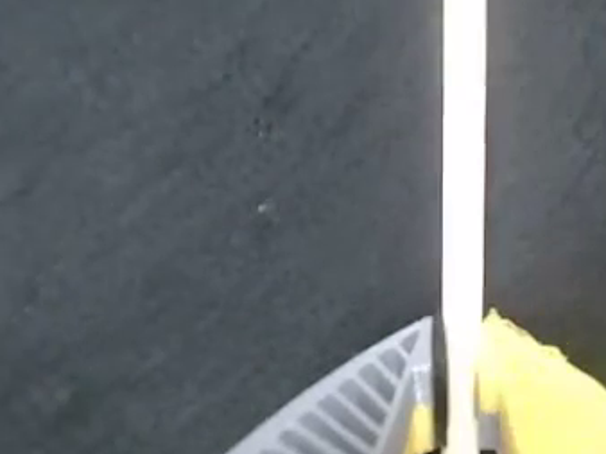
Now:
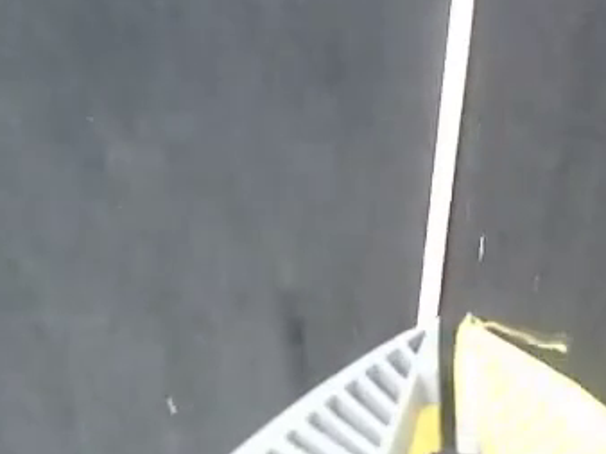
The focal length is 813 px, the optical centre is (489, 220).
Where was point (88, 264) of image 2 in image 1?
out of view
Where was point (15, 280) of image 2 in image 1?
out of view
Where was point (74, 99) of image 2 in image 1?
out of view
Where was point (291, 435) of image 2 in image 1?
on the gripper
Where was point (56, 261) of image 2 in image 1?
out of view
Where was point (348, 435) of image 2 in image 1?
on the gripper
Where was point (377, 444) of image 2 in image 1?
on the gripper
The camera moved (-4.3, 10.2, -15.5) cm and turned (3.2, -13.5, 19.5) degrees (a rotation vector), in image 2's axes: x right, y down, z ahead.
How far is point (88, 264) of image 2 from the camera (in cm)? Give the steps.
Match in image 1: out of view, so can't triangulate
Estimated depth: about 26.3 cm
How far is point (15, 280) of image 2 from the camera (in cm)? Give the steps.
Match in image 1: out of view, so can't triangulate
Estimated depth: about 26.3 cm
